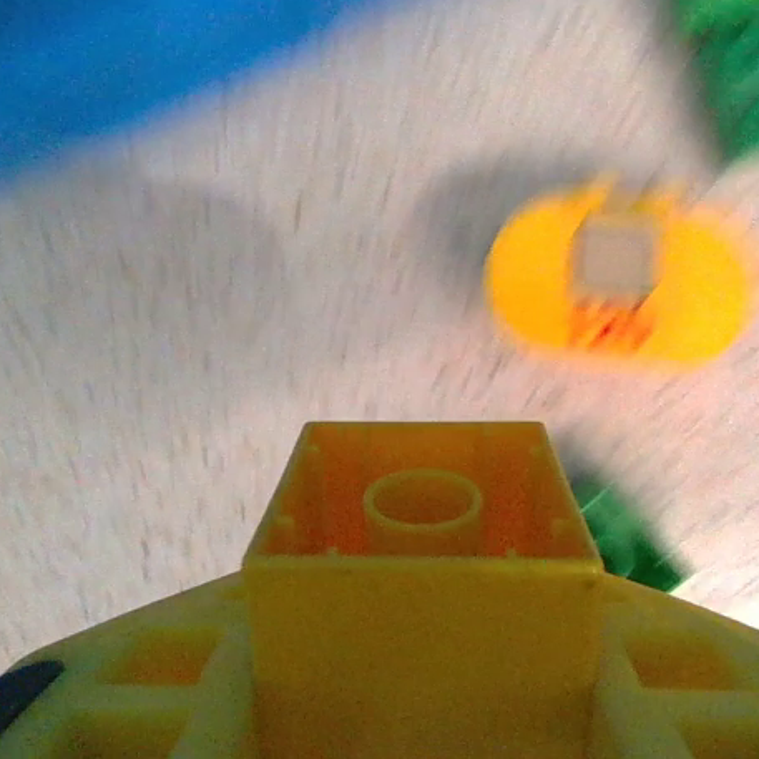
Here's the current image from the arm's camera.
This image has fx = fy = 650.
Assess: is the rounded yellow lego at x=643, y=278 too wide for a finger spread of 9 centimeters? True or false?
false
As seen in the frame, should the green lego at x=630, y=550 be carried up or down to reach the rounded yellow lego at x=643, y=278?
up
